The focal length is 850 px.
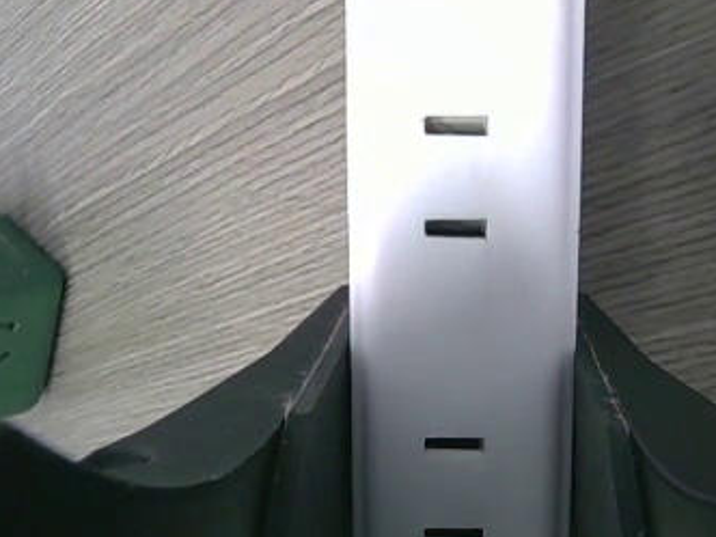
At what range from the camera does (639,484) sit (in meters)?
0.074

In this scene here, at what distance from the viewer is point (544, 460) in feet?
0.359

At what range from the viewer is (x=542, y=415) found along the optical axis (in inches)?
4.26

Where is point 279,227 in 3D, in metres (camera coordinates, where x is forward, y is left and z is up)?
(0.232, 0.020, 0.011)

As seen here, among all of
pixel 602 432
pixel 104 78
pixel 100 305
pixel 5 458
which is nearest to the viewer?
pixel 5 458

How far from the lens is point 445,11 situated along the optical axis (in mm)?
101

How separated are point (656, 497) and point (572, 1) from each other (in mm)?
61

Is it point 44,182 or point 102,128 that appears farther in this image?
point 44,182

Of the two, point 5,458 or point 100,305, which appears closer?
point 5,458

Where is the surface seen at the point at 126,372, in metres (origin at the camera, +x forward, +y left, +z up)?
(0.291, 0.074, -0.033)

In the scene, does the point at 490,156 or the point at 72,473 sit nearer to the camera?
the point at 72,473

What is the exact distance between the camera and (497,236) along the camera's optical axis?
0.344 feet

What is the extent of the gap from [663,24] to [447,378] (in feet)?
0.287

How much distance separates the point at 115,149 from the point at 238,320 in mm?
72

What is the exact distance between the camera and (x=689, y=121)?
5.99 inches

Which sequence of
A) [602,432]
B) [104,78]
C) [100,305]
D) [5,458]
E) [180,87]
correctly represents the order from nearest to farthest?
[5,458]
[602,432]
[180,87]
[104,78]
[100,305]

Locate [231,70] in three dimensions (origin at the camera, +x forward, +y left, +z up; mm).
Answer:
(235, 34, 54)

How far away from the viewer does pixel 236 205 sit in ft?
0.797

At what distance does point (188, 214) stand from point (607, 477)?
19.0 centimetres

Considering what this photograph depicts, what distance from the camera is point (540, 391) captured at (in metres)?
0.108

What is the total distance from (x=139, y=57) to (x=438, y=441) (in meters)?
0.189

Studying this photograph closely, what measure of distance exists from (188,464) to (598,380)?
0.049 m

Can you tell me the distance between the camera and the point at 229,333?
25.4 centimetres
